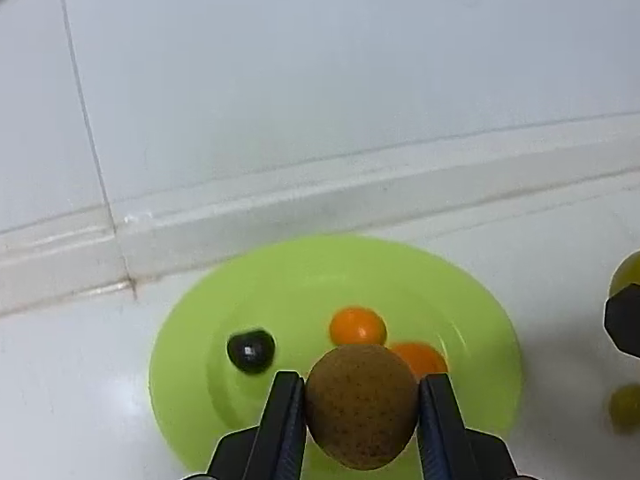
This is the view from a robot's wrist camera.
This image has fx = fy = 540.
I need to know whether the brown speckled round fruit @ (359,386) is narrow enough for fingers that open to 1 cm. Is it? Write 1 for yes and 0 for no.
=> 0
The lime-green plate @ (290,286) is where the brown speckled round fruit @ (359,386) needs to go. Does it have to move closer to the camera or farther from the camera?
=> farther
